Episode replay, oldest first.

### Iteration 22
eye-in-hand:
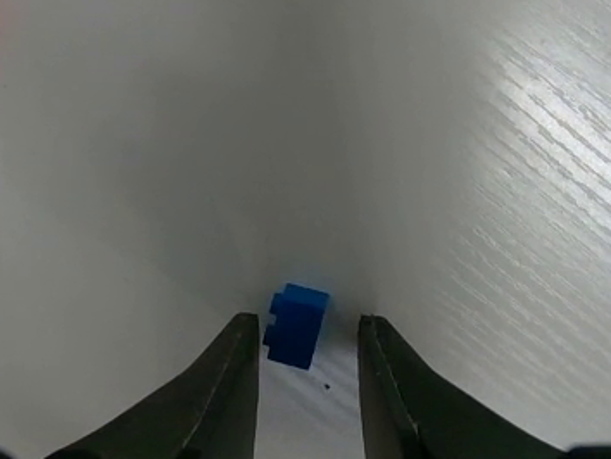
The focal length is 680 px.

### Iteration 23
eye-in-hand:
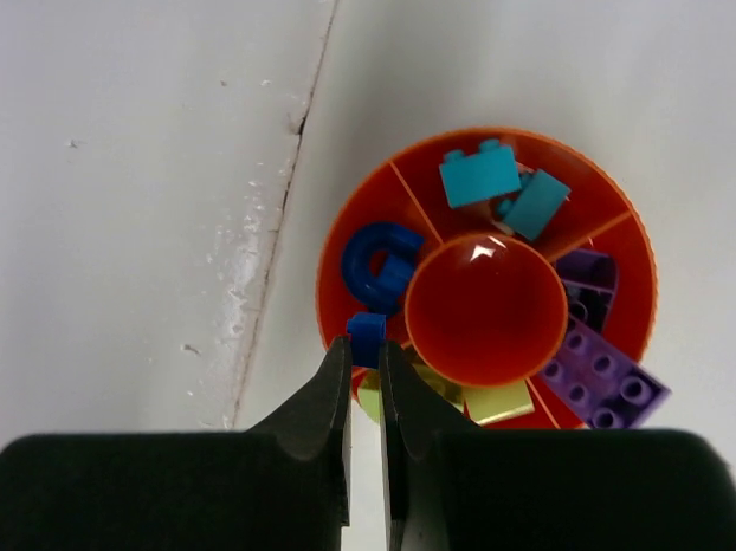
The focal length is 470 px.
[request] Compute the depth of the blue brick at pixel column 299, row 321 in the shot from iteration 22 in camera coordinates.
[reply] 14.6 centimeters or so.

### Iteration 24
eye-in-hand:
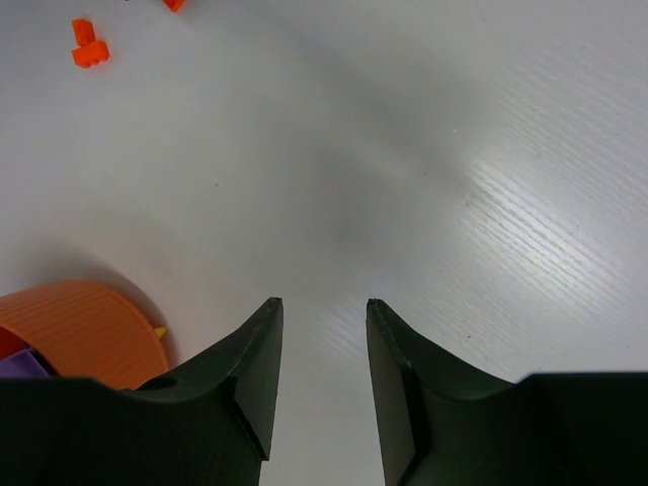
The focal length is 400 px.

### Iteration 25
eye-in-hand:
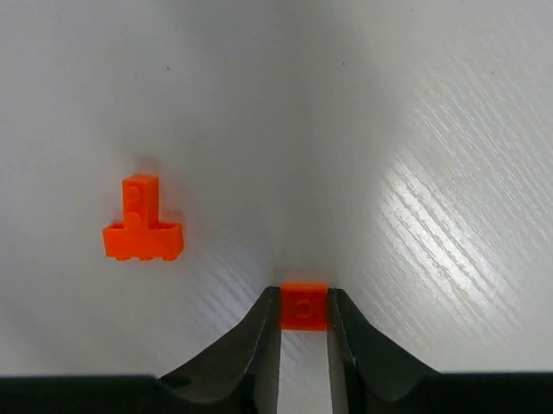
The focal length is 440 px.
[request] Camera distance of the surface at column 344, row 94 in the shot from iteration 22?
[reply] Depth: 13.6 centimeters.
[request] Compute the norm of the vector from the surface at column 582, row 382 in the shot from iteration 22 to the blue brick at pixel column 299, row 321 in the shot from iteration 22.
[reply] Around 6.4 centimeters.
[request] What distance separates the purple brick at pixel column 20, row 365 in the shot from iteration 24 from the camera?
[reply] It's about 20.8 centimeters away.
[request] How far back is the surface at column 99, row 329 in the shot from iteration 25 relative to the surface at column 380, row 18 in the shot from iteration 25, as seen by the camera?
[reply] Just about 3.5 centimeters.
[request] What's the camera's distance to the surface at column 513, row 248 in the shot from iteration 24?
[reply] The depth is 23.6 centimeters.
